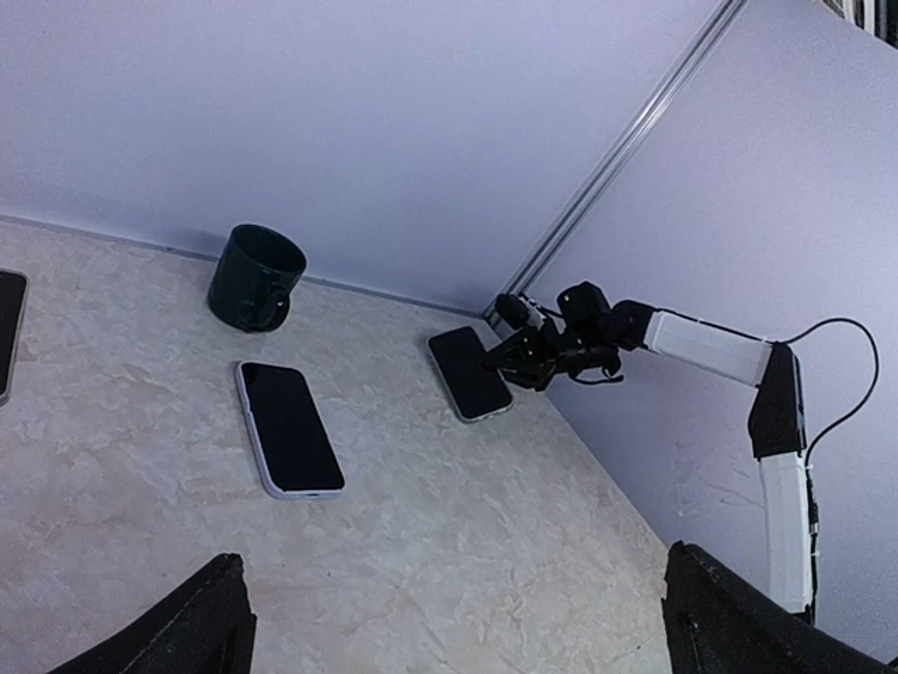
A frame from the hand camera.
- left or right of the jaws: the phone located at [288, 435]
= left
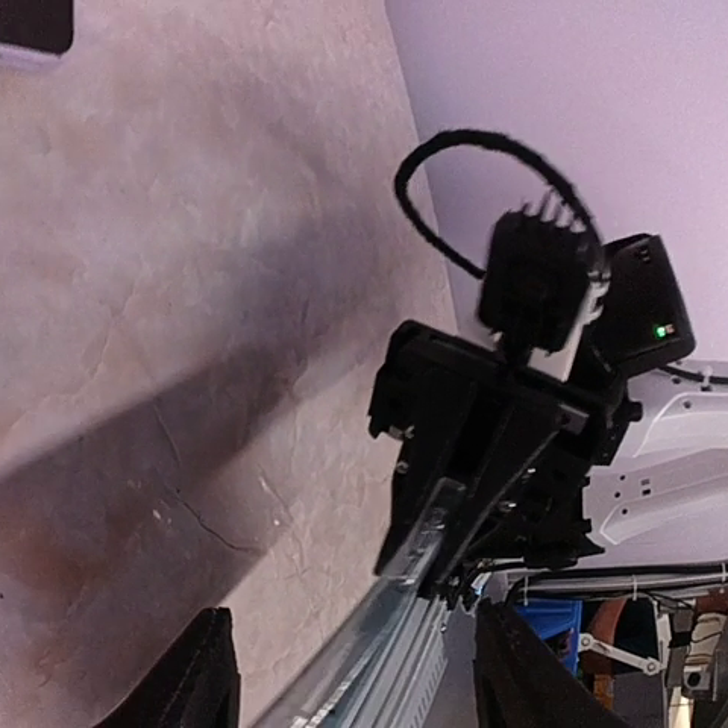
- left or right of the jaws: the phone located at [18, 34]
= left
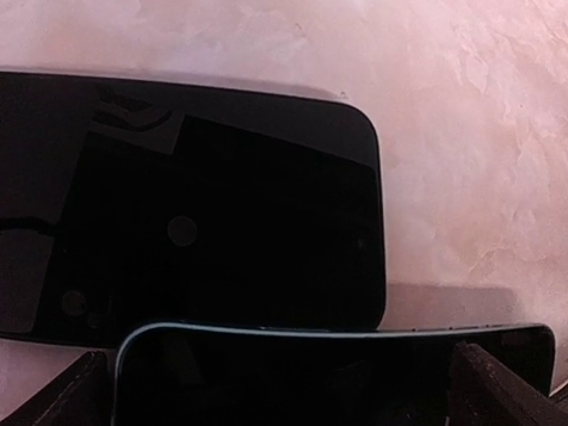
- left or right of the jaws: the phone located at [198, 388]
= left
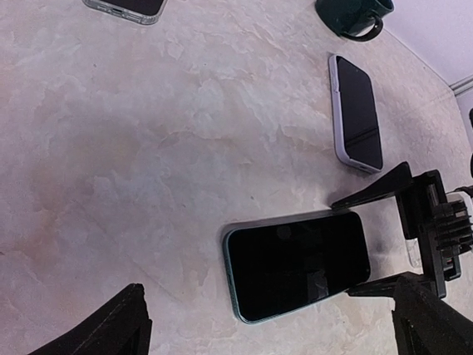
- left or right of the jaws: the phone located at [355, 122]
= right
